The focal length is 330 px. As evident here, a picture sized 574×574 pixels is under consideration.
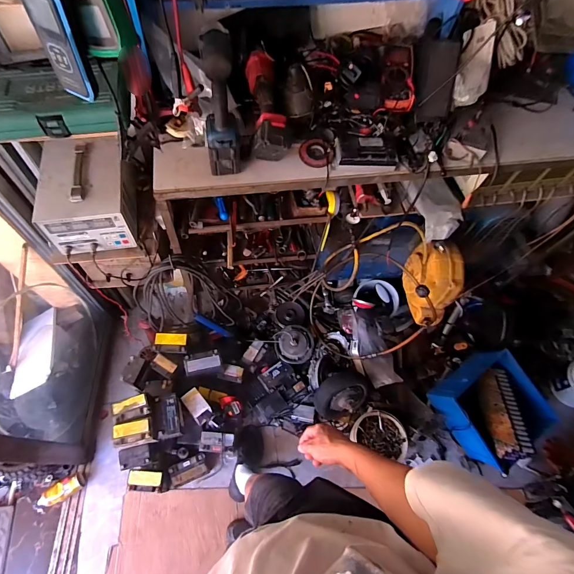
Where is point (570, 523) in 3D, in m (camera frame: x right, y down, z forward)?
(0.888, 0.757, 1.113)

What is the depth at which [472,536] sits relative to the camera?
0.296 meters

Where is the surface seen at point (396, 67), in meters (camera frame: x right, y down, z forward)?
(0.271, -0.565, 0.943)

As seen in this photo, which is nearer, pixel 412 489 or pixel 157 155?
pixel 412 489

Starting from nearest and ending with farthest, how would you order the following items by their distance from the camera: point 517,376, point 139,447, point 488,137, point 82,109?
point 82,109 < point 488,137 < point 139,447 < point 517,376

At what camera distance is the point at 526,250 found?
62.11 inches

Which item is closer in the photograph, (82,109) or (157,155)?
(82,109)

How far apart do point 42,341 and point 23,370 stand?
0.420 feet

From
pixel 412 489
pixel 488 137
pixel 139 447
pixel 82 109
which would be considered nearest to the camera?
pixel 412 489

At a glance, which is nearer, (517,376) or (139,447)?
(139,447)

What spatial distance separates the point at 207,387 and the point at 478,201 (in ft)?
3.832

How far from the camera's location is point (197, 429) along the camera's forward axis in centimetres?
128.6

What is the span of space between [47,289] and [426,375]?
168.1 centimetres

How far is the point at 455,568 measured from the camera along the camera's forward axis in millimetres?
299

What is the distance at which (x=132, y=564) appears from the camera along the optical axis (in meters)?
1.122

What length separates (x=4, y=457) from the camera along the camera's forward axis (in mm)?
1041

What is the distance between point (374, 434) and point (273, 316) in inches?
26.34

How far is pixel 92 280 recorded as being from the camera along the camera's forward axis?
105.3 centimetres

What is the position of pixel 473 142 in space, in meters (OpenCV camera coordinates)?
(0.462, -0.362, 0.935)

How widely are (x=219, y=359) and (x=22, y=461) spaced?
0.841 meters

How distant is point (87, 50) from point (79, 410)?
132.0cm

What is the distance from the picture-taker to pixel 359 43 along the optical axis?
104.9cm

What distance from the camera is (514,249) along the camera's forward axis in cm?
161.1
